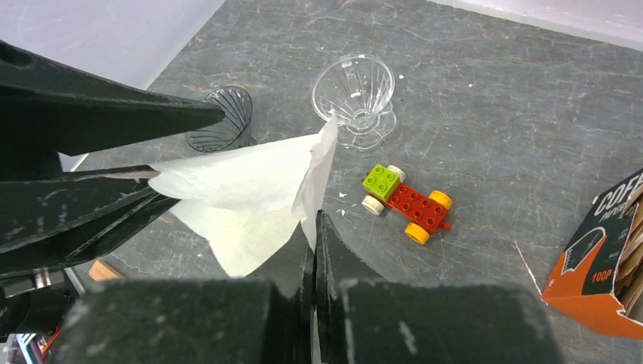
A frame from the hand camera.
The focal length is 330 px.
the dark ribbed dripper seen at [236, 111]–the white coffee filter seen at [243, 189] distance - 0.390 m.
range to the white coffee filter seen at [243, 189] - 0.137 m.
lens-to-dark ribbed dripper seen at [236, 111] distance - 0.498 m.
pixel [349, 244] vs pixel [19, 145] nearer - Pixel [19, 145].
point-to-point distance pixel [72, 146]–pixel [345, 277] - 0.135 m.
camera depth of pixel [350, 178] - 0.452 m.
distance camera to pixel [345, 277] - 0.078 m.
